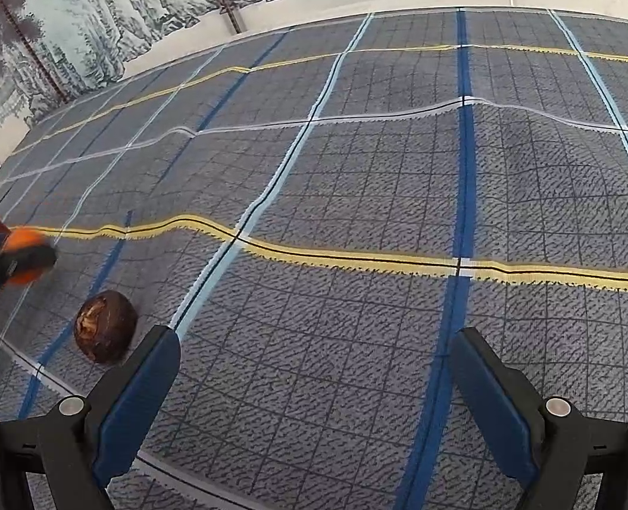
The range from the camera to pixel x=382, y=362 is 12.5 cm.
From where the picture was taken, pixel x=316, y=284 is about 15.3 cm away.
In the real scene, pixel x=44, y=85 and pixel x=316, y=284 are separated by 93.0 cm, point to point.
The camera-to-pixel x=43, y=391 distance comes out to 16.1 cm.
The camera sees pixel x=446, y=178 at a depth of 16.5 cm.
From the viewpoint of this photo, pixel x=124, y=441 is 6.9 cm away.
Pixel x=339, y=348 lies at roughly 13.3 cm from the camera.
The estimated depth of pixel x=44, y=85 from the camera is 65.0 cm.
